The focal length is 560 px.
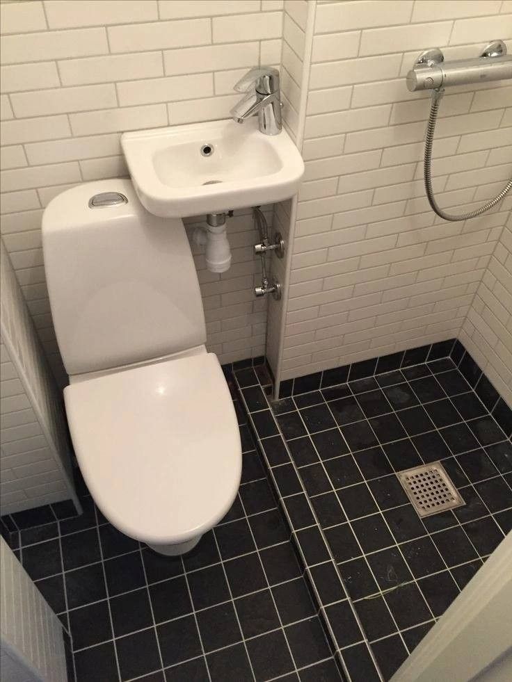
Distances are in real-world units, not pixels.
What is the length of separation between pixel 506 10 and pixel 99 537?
172 centimetres

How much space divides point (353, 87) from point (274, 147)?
223 millimetres

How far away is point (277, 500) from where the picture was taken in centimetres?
173

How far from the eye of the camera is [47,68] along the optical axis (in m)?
1.19

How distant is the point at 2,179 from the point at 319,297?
0.92 m

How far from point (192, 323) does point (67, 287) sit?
34cm

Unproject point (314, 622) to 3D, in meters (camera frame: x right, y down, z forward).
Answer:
(0.16, 0.76, 1.52)

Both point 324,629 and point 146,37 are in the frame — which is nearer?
point 146,37

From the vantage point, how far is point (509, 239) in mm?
1714

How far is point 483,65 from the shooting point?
123 cm

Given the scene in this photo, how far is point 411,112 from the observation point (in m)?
1.37

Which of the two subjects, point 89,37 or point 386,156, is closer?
point 89,37

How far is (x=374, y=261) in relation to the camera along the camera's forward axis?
1685 millimetres

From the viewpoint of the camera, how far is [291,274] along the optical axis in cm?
162

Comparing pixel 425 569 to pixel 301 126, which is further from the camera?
pixel 425 569

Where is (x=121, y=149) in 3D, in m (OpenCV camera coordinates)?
(-0.33, -0.47, 1.37)

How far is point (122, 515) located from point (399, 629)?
81cm

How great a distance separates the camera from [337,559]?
160cm

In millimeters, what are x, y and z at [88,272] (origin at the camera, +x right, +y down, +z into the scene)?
(-396, -161, 1325)

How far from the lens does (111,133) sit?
1338 millimetres

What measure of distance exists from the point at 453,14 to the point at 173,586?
1592 mm
